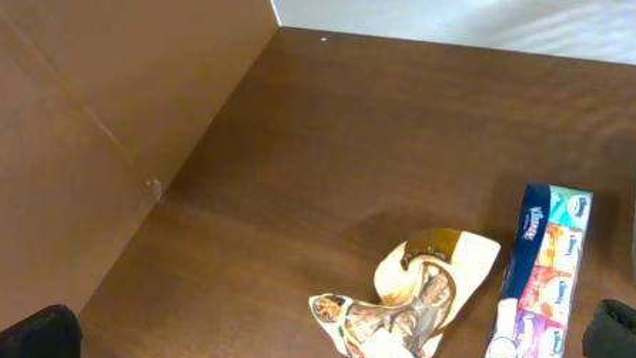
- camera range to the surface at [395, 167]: 66.3 cm
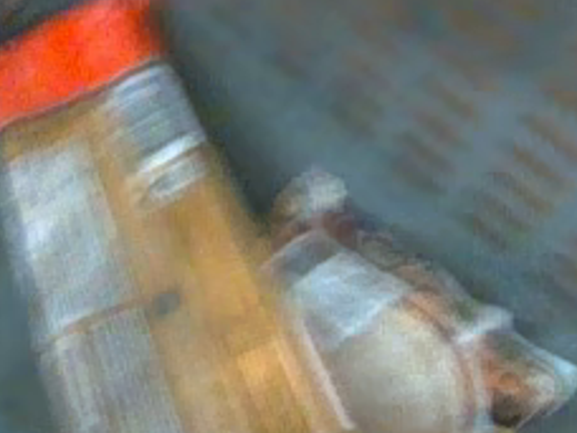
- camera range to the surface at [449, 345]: 31.8 cm
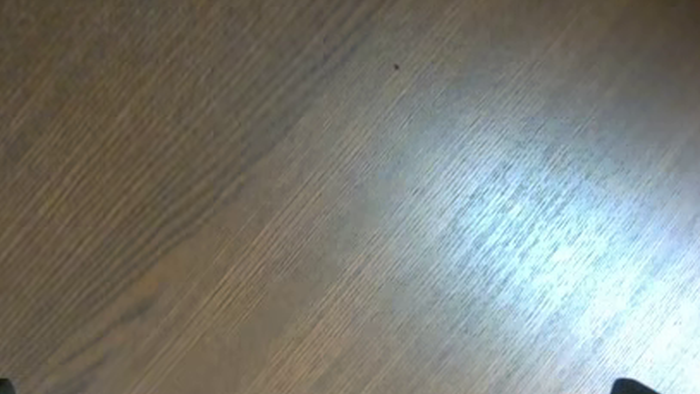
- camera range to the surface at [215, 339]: 27.8 cm
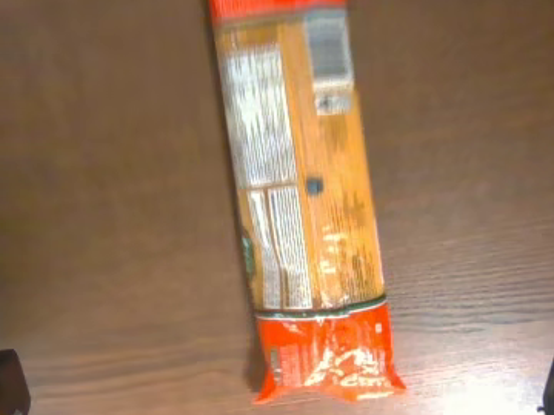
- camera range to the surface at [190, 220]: 33.8 cm
